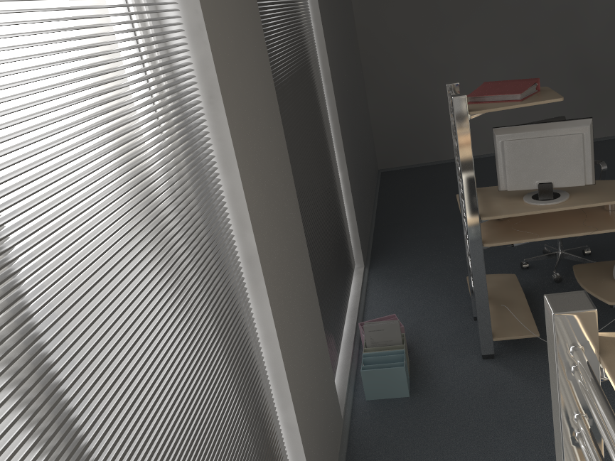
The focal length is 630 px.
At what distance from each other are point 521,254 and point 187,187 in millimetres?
3771

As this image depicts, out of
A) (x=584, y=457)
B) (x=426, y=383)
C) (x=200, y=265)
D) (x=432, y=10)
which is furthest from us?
(x=432, y=10)

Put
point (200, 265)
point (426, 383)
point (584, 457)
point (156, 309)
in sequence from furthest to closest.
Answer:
1. point (426, 383)
2. point (200, 265)
3. point (156, 309)
4. point (584, 457)

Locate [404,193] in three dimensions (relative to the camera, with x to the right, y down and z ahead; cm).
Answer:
(108, -41, 703)

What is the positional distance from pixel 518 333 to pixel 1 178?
10.5 feet

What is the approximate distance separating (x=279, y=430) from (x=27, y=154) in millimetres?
1618

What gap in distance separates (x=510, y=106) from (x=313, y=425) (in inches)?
72.4

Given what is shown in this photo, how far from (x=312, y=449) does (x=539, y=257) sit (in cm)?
274

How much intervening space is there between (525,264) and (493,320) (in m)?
1.02

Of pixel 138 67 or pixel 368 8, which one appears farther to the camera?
pixel 368 8

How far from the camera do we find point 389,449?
3.15 m

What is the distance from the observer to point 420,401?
11.3ft

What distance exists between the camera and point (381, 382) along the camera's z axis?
3.51 metres

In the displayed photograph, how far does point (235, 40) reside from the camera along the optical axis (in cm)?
226

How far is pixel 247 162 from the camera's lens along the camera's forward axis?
86.8 inches

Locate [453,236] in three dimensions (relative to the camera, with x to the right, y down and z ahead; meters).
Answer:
(1.30, 0.06, 5.57)

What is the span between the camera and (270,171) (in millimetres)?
2516

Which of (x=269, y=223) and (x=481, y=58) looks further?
(x=481, y=58)

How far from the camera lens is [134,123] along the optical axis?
1.55 metres

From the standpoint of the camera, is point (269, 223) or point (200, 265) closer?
point (200, 265)

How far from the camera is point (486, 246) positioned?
3.52 m

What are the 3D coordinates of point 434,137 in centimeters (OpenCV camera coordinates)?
(159, -117, 783)

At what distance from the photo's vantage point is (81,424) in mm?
1165
